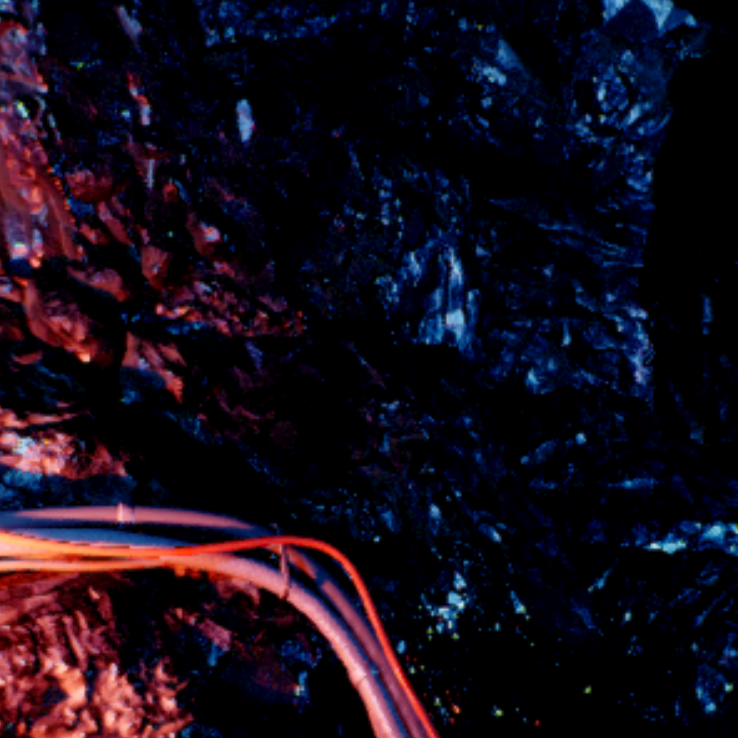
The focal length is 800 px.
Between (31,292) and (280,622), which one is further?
(31,292)

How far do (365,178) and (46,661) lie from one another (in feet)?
7.39

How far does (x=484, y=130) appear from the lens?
3668 mm

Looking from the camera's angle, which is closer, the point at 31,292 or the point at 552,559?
the point at 31,292

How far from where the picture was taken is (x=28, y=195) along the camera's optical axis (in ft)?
10.7

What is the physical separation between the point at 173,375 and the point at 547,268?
81.2 inches

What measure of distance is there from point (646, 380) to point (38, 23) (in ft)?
11.0

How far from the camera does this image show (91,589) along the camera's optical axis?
2.45 meters

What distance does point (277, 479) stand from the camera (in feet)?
10.6

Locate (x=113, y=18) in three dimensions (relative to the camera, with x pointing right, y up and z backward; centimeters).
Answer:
(-89, 120, -324)

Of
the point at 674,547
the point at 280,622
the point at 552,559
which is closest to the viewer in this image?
the point at 280,622

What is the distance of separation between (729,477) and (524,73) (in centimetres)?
250

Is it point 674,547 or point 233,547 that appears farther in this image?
point 674,547

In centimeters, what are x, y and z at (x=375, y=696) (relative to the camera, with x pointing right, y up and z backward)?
(2, -107, -245)

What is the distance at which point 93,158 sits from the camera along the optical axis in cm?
324

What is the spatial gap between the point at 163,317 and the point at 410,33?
4.85 ft

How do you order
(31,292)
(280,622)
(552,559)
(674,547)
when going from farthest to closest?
1. (674,547)
2. (552,559)
3. (31,292)
4. (280,622)

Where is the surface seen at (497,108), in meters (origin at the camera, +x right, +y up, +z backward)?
(0.57, 1.07, -3.62)

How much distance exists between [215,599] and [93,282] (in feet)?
4.40

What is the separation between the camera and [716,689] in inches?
130

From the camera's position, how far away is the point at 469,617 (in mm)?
3266

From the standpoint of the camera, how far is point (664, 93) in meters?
3.82

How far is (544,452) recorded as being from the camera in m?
4.22
